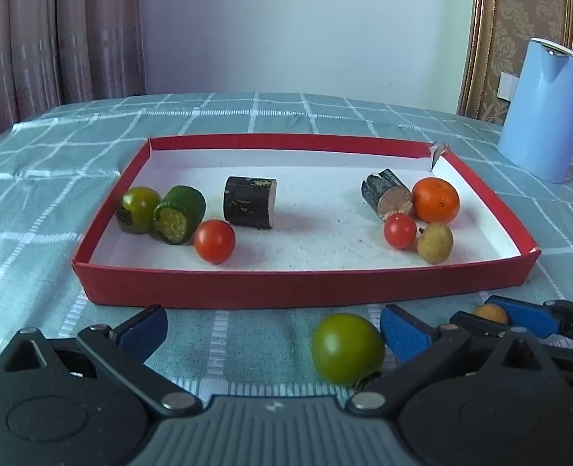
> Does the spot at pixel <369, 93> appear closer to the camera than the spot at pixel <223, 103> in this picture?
no
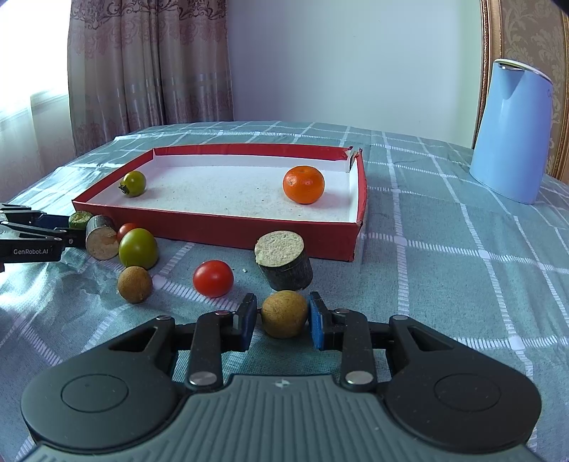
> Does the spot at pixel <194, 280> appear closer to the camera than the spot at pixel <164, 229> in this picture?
yes
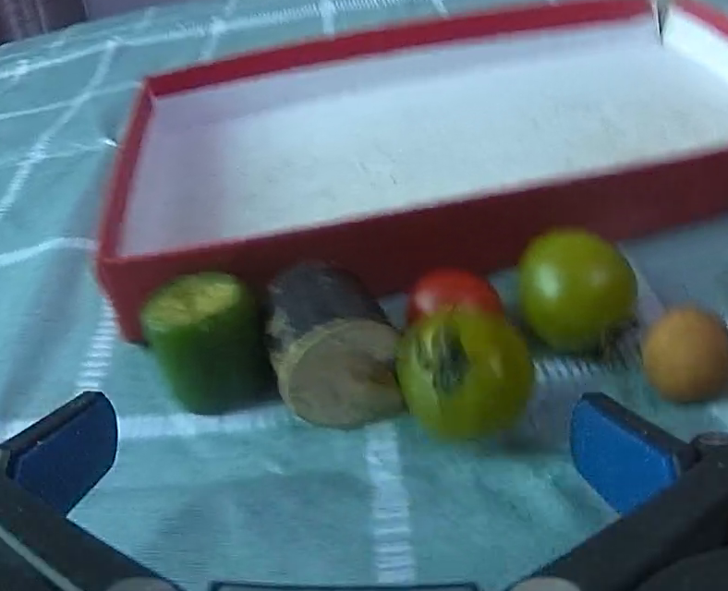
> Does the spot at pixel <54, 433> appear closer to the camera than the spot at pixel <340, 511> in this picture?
yes
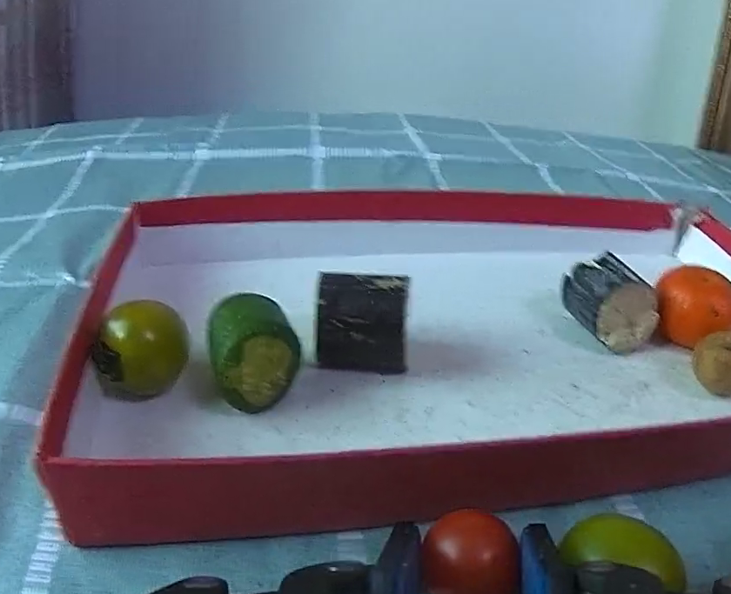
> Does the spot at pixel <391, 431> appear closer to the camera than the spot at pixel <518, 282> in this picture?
yes
